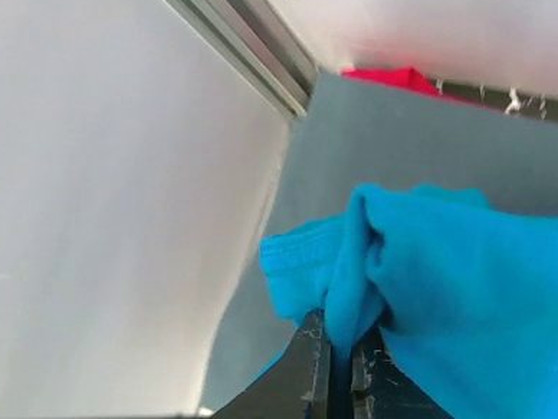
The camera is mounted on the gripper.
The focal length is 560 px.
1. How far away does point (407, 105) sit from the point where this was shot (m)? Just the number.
0.315
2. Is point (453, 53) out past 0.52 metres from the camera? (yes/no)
no
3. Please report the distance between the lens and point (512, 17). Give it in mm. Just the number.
263
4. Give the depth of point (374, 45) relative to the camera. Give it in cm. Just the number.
34.3
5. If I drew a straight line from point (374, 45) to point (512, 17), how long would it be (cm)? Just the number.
9.6
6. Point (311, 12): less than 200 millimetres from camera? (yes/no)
no
